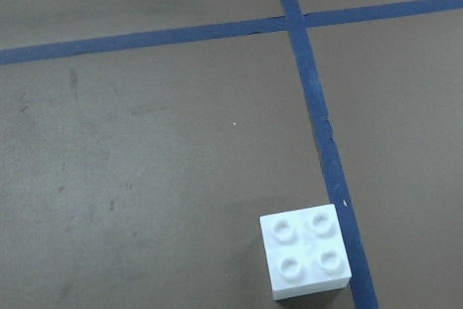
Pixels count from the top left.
Width across the block at column 307, row 259, please.
3 centimetres
